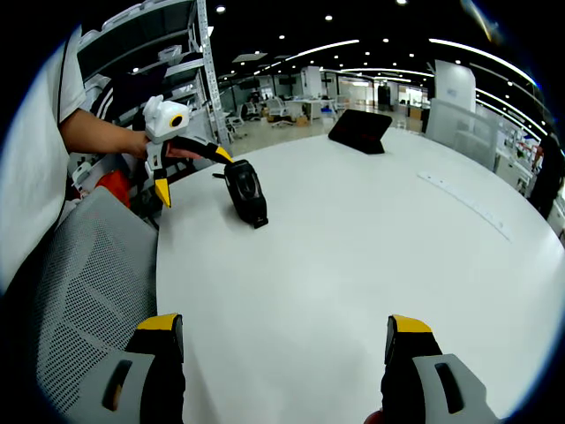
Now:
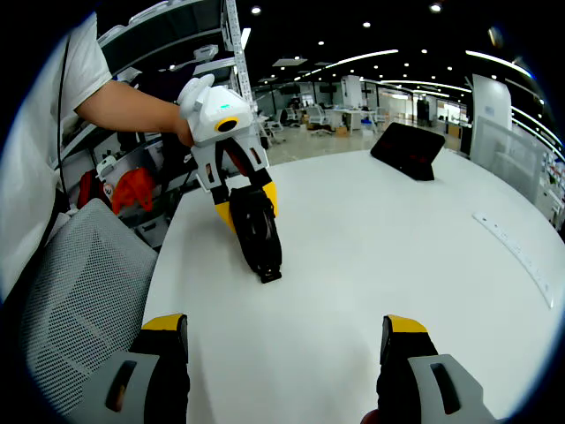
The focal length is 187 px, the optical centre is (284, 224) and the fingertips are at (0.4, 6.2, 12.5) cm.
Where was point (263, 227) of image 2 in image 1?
[253, 186]
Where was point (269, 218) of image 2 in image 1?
[256, 180]
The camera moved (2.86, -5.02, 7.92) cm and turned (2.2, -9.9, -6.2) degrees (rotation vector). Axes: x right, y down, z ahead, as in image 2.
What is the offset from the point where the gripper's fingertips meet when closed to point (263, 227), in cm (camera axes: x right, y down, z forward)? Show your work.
In image 1: (253, 186)
Lens distortion: small
Without the rotation = (253, 186) rotated by (-2.2, 9.9, 6.2) degrees = (289, 192)
Disparity in y = 192 - 227 = -35 px
Pixels from centre = 192 - 224 = -32 px
Depth = (focal length * move down - pixels from centre * move ahead) / disparity = (187 * (-5.02) - (-32) * 7.92) / (-35) = (-938.74 - (-253.44)) / (-35) = -685.3 / (-35) = 19.6 cm
Right of the camera = (x - centre x) * depth / focal length = (263 - 284) * 19.6 / 187 = -2.2 cm
Down from the camera = (y - centre y) * depth / focal length = (227 - 224) * 19.6 / 187 = 0.3 cm
Offset = (right, down, depth) - fingertips = (-2.2, 0.3, 19.6) - (0.4, 6.2, 12.5) = (-2.6, -5.9, 7.1) cm
Would closing now pinch that exact spot? no
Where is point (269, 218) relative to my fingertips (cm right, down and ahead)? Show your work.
In image 1: (256, 180)
Lens distortion: small
Without the rotation = (256, 180) rotated by (-2.2, 9.9, 6.2) degrees = (293, 187)
Disparity in y = 187 - 218 = -31 px
Pixels from centre = 187 - 224 = -37 px
Depth = (focal length * move down - pixels from centre * move ahead) / disparity = (187 * (-5.02) - (-37) * 7.92) / (-31) = (-938.74 - (-293.04)) / (-31) = -645.7 / (-31) = 20.8 cm
Right of the camera = (x - centre x) * depth / focal length = (269 - 284) * 20.8 / 187 = -1.7 cm
Down from the camera = (y - centre y) * depth / focal length = (218 - 224) * 20.8 / 187 = -0.7 cm
Offset = (right, down, depth) - fingertips = (-1.7, -0.7, 20.8) - (0.4, 6.2, 12.5) = (-2.1, -6.9, 8.3) cm
Would closing now pinch that exact spot? no
